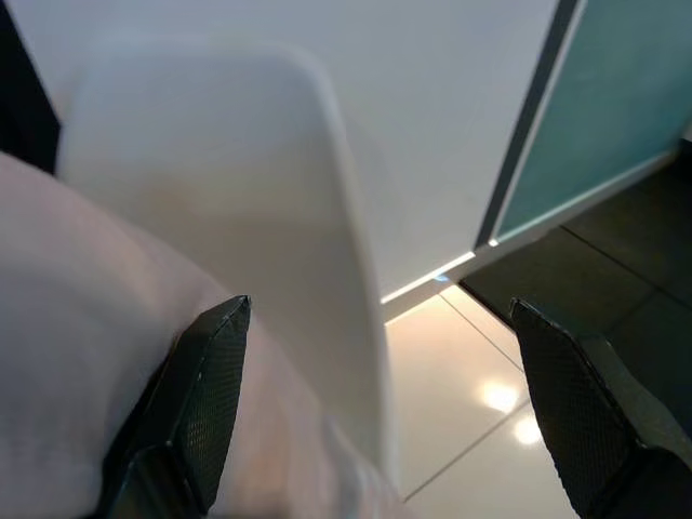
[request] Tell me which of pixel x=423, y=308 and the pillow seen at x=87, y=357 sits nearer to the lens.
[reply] the pillow seen at x=87, y=357
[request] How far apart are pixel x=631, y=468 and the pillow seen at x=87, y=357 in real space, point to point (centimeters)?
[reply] roughly 8.6 centimeters
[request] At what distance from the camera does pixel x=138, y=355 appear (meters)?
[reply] roughly 0.076 meters
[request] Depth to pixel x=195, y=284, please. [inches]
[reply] roughly 4.3 inches
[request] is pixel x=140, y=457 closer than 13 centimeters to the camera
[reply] yes
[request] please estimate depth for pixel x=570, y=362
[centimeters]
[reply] roughly 8.2 centimeters
